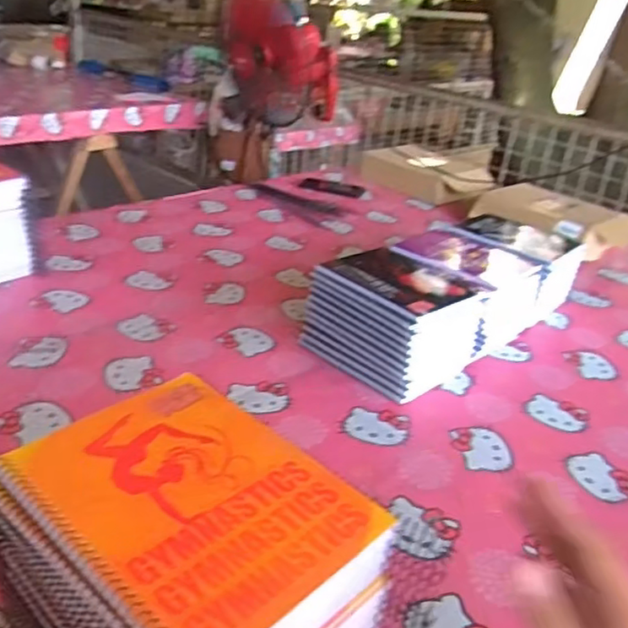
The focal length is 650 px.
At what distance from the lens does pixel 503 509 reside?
708mm

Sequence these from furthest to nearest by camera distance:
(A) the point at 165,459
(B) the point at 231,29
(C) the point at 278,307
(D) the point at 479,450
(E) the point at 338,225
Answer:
(B) the point at 231,29, (E) the point at 338,225, (C) the point at 278,307, (D) the point at 479,450, (A) the point at 165,459

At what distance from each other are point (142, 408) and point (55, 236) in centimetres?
93.3

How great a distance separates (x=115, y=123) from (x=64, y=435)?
7.583 feet

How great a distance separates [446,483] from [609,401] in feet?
1.162

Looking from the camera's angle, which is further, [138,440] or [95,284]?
[95,284]

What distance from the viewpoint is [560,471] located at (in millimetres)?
790

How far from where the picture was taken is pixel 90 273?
3.790 feet

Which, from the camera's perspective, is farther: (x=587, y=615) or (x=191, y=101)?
(x=191, y=101)

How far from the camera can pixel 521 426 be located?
0.868m

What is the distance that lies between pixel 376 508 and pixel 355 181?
1569 millimetres

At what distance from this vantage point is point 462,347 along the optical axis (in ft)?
3.109

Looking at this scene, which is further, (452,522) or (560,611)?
(452,522)

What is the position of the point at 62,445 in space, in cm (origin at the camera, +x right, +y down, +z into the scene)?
(-15.9, 8.3, 41.0)

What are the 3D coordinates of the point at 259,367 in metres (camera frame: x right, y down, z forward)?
(-0.078, 0.077, 0.926)

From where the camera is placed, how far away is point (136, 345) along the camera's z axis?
3.119ft

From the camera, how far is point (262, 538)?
1.182 feet

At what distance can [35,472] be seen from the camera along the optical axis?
385 mm

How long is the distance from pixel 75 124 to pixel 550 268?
1.902 m

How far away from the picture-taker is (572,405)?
91.0cm

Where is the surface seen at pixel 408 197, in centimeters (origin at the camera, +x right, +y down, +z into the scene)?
(24.9, -30.9, 171.5)

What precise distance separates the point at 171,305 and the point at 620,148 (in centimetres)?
119.4

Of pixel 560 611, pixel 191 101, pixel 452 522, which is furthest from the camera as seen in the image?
pixel 191 101
